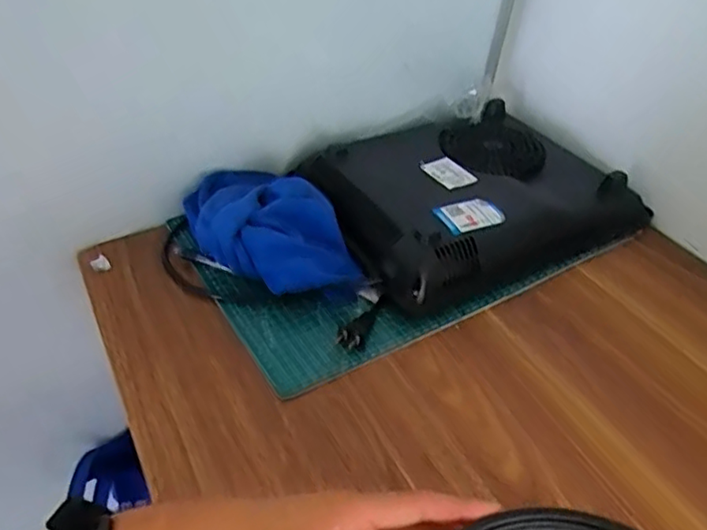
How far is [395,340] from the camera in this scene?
0.576 metres

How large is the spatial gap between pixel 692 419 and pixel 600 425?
80mm

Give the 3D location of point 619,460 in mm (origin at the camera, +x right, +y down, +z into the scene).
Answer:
(205, 151, 482)

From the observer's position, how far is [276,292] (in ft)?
1.955

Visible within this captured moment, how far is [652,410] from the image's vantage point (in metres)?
0.513

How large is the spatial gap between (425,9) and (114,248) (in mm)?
455

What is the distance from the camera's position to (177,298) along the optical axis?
0.614 metres

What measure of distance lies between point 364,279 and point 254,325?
0.382ft

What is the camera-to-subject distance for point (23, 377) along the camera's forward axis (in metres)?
0.848

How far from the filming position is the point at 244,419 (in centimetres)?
51.3

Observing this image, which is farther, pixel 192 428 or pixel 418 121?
pixel 418 121

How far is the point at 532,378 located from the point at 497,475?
9.8cm

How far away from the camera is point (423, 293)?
585 millimetres

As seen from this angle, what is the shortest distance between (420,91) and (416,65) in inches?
1.72

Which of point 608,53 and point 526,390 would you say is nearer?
point 526,390

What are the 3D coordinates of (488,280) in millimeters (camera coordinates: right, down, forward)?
(132, 15, 615)

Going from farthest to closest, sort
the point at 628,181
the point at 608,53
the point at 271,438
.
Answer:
the point at 608,53
the point at 628,181
the point at 271,438

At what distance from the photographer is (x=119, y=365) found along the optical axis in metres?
0.562

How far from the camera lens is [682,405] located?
1.710ft

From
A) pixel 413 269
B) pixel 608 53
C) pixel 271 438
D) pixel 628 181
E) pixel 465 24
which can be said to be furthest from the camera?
pixel 608 53

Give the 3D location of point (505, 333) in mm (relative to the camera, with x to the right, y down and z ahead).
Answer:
(140, 63, 576)

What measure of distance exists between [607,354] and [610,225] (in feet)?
0.668

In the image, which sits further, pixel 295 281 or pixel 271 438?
pixel 295 281
